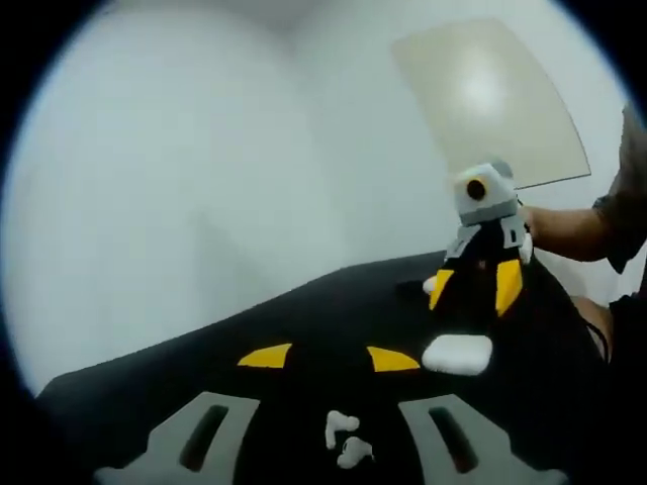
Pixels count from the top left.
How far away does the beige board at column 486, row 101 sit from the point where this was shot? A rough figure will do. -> 45 cm
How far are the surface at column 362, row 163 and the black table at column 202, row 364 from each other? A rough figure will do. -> 85 cm
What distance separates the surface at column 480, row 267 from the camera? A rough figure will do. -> 19 cm
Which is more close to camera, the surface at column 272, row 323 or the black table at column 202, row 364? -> the black table at column 202, row 364
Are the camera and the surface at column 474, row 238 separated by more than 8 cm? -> yes
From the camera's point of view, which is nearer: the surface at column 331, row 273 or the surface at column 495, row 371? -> the surface at column 495, row 371
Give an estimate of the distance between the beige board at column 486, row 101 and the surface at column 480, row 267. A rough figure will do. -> 70 cm
